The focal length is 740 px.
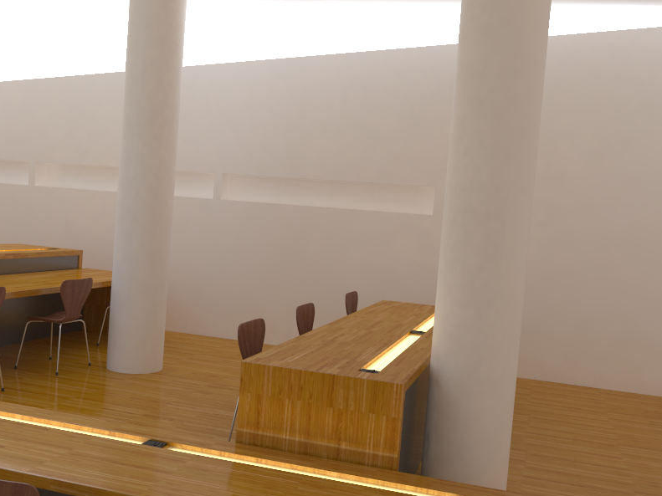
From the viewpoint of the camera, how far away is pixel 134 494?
2.70 meters

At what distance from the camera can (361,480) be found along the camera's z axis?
122 inches

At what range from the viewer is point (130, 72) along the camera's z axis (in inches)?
217

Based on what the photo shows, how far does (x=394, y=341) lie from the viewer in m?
4.29

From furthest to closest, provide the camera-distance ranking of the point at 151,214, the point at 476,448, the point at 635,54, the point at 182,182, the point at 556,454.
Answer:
the point at 182,182 > the point at 635,54 > the point at 151,214 > the point at 556,454 > the point at 476,448

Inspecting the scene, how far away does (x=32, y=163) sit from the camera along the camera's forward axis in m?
7.97

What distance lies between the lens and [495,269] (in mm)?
3518

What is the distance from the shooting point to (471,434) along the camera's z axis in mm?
3552

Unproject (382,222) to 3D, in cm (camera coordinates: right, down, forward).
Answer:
(47, -24, 694)

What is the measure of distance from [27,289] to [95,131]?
289 cm

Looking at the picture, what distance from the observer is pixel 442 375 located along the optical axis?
3.62m

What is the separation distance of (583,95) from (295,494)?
483 cm

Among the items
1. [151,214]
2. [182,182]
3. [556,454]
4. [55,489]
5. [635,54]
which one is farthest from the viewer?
[182,182]

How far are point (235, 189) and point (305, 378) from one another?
4490 millimetres

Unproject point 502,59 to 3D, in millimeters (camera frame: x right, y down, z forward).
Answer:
(796, -875, 3476)

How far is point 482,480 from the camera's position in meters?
3.57

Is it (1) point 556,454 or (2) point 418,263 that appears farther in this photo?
(2) point 418,263

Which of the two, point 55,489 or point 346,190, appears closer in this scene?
point 55,489

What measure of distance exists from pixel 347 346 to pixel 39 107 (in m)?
5.49

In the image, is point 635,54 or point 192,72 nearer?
point 635,54

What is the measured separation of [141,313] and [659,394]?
432 cm

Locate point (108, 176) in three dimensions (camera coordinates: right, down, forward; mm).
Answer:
(-2406, -777, 7968)

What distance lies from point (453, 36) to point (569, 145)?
1458mm
